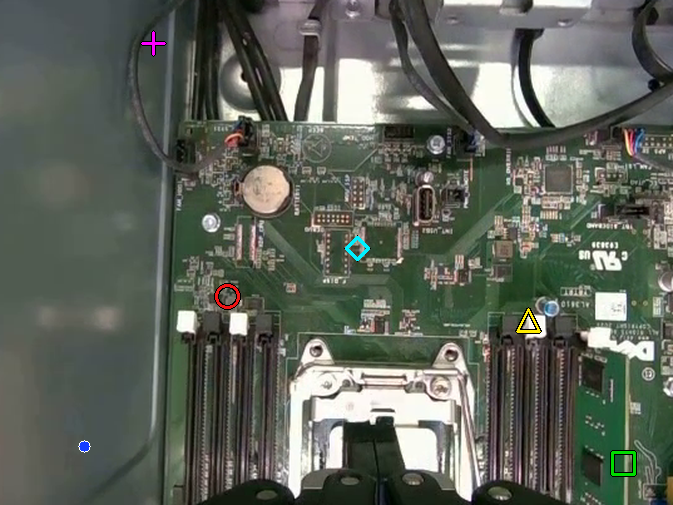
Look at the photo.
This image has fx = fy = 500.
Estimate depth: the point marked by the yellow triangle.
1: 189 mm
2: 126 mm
1: 189 mm
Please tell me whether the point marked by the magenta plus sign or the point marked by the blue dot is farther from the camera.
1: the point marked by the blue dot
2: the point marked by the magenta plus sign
2: the point marked by the magenta plus sign
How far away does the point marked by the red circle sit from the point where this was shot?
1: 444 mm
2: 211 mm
2: 211 mm
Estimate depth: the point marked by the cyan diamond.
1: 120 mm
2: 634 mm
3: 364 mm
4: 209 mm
4: 209 mm
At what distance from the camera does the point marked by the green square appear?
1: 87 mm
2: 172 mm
2: 172 mm
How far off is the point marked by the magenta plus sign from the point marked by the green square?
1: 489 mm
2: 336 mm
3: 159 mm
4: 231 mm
4: 231 mm
